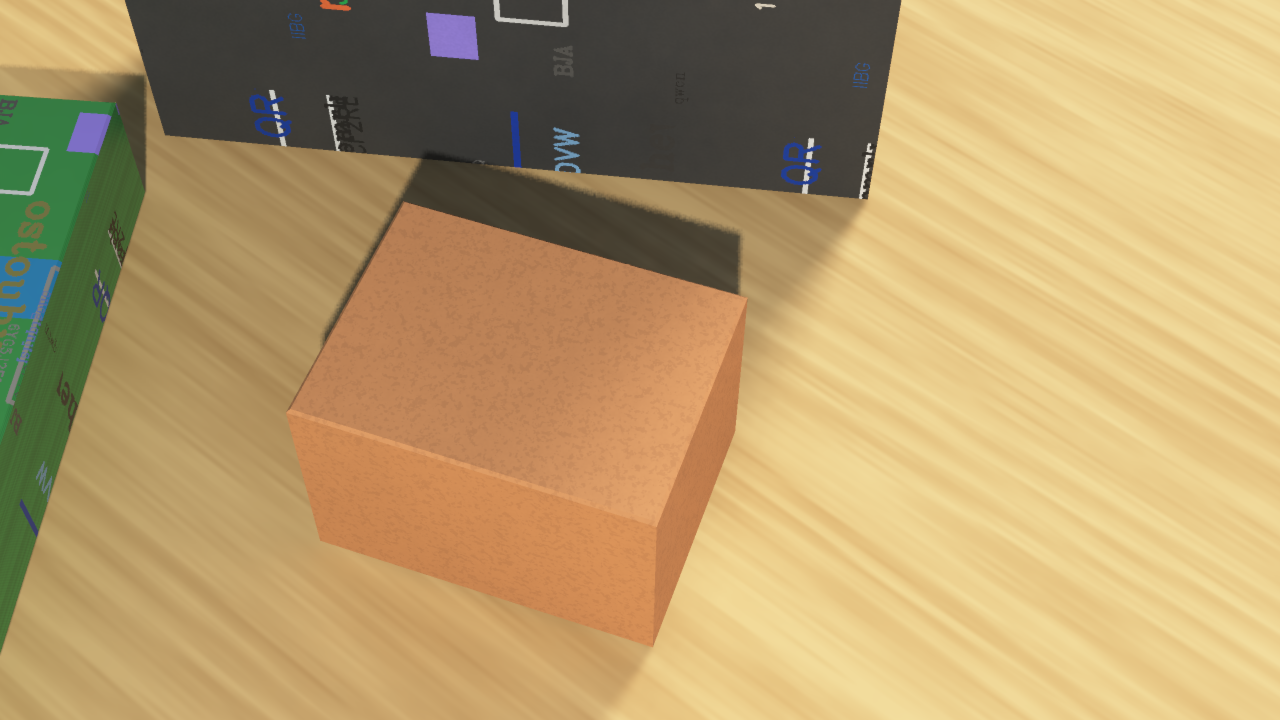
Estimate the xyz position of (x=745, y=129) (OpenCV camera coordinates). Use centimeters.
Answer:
(2.9, -6.3, 50.1)

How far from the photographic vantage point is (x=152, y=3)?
1.598ft

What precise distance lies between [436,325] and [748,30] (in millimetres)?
118

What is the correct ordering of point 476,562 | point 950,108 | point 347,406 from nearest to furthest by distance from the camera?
1. point 347,406
2. point 476,562
3. point 950,108

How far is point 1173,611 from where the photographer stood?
44.6 centimetres

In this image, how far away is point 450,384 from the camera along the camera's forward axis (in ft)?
1.349

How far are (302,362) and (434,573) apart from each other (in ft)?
0.248

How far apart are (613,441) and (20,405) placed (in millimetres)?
145

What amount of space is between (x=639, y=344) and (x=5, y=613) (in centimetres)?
16.5

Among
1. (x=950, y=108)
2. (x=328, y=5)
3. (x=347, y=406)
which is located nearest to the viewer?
(x=347, y=406)

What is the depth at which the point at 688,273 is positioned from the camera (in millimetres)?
504

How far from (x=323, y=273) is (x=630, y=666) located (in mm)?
144

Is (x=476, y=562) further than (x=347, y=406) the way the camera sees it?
Yes

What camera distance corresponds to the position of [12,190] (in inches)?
18.48

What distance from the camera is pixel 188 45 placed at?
0.499 m

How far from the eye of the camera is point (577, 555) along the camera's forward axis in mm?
414

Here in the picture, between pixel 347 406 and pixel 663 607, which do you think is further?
pixel 663 607

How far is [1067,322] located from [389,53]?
0.642ft

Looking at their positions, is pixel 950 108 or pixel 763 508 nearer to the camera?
pixel 763 508

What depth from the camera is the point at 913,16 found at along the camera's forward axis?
562 millimetres

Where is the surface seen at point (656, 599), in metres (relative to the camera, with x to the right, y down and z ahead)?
(0.004, 0.055, 0.421)

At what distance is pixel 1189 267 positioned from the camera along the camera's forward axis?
0.507 metres

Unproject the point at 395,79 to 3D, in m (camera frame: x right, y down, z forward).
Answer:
(-0.066, -0.076, 0.500)
